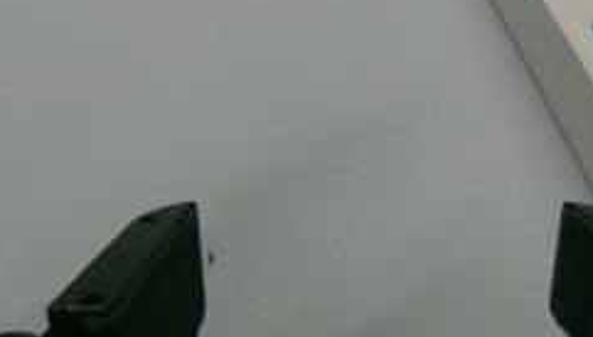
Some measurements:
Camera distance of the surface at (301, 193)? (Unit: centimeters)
17.6
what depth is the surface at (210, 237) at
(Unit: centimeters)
17.0
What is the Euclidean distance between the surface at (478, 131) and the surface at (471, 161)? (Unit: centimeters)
1.3
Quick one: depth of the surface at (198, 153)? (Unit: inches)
7.5
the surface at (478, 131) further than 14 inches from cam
no
